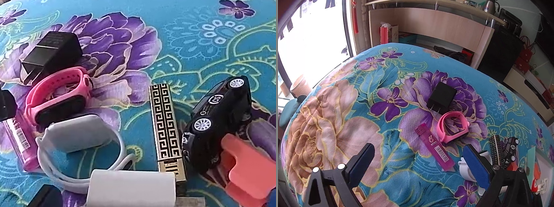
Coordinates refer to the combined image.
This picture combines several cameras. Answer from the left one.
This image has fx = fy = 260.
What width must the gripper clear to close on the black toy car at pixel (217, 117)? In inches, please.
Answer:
approx. 1.2 in
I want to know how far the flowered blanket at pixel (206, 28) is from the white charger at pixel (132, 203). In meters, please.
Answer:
approx. 0.208 m
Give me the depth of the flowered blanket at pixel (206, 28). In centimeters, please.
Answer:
approx. 26.0 cm
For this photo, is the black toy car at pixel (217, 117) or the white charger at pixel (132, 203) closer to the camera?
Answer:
the white charger
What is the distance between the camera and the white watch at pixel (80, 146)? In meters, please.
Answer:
approx. 0.174 m
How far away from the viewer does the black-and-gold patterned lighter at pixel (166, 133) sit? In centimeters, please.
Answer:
approx. 16.3 cm
